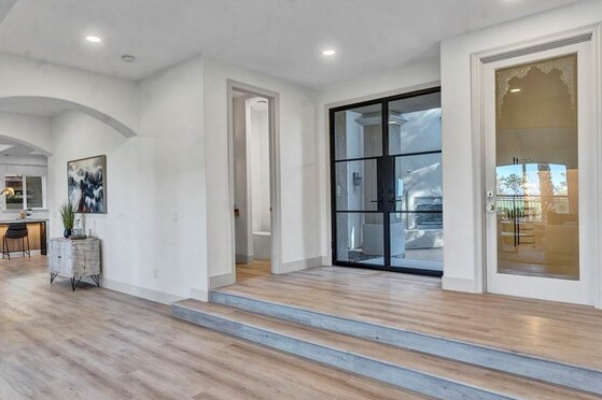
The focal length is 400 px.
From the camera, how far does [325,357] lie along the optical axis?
339 centimetres

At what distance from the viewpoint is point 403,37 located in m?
4.53

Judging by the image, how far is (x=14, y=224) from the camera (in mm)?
9717

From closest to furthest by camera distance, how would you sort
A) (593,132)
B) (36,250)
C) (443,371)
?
1. (443,371)
2. (593,132)
3. (36,250)

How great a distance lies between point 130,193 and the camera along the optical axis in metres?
5.91

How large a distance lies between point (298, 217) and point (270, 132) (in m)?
1.37

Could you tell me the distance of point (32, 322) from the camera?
4.58 metres

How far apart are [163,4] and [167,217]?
2.71 meters

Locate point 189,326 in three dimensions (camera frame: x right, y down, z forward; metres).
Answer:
(-1.26, 1.42, 4.42)

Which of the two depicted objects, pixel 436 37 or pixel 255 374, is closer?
pixel 255 374

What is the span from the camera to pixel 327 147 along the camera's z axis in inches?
258

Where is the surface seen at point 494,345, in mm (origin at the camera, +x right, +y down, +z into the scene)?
(1397, 1055, 2951)

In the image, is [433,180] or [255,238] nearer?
[433,180]

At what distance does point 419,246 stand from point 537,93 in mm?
2465

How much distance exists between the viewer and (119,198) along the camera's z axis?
6143 mm

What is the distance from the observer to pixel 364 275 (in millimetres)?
5650

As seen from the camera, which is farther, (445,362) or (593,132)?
(593,132)

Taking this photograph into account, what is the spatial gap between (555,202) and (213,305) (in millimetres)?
3818

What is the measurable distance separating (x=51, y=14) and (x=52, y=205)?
5158mm

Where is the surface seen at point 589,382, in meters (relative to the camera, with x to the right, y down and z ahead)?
(1.80, 1.14, 2.58)

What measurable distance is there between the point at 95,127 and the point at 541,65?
644 centimetres

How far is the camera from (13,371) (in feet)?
10.6

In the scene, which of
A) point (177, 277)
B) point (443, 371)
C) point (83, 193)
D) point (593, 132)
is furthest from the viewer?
point (83, 193)
